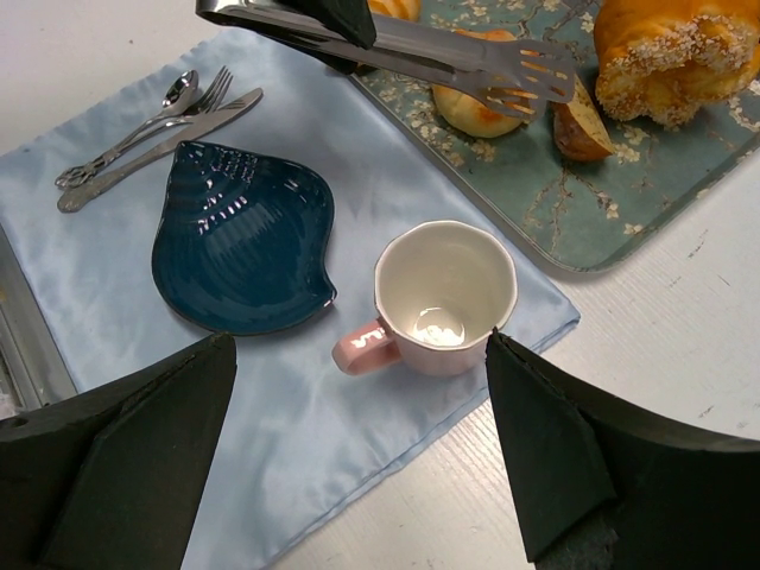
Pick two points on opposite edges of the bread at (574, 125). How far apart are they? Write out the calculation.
Real size ≈ 4.1 cm
Edge pixels: (554, 135), (597, 114)
Size in the image = √((597 - 554)² + (135 - 114)²) = 48 px
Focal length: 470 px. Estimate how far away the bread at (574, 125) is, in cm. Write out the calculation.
Distance from the camera = focal length × real size / size in the image = 470 × 4.1 / 48 = 40.1 cm
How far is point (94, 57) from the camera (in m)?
0.521
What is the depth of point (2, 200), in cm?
44.6
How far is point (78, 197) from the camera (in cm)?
44.5
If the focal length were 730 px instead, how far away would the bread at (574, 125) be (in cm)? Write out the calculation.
Distance from the camera = focal length × real size / size in the image = 730 × 4.1 / 48 = 62.4 cm
